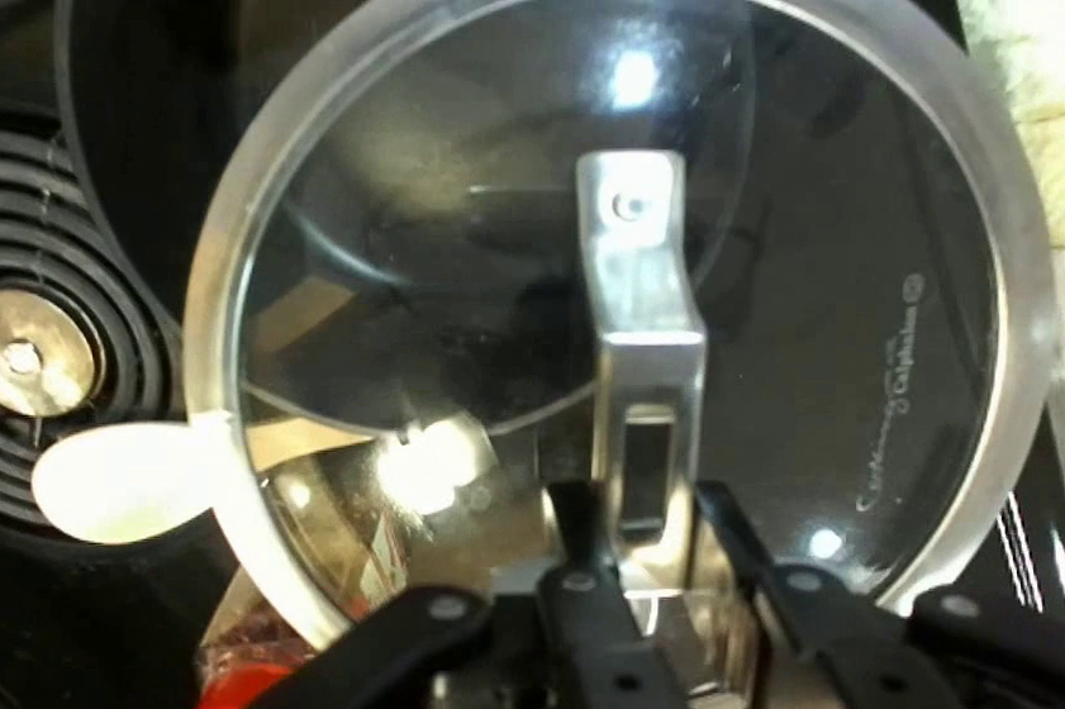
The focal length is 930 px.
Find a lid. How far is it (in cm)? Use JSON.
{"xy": [389, 324], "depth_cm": 19.3}
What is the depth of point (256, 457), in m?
0.193
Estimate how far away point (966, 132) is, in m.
0.175
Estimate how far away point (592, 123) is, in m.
0.179
